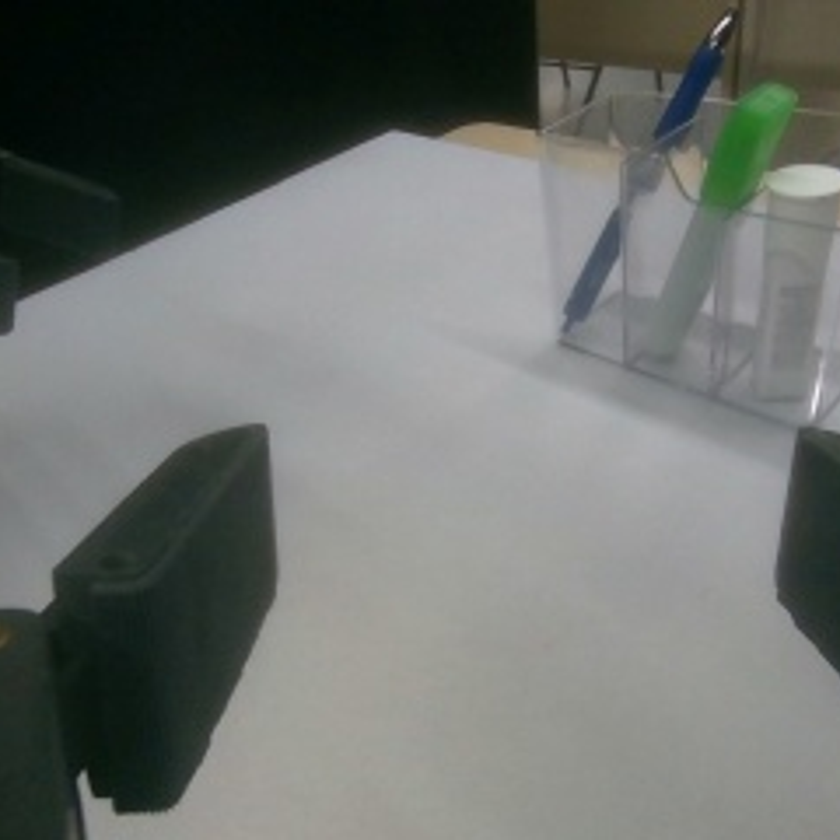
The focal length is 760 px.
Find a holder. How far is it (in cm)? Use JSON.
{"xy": [719, 299], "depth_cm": 28.6}
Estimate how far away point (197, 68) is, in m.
0.88
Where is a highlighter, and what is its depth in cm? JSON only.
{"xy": [754, 127], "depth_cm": 25.2}
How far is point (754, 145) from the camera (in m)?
0.26
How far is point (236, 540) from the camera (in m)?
0.08
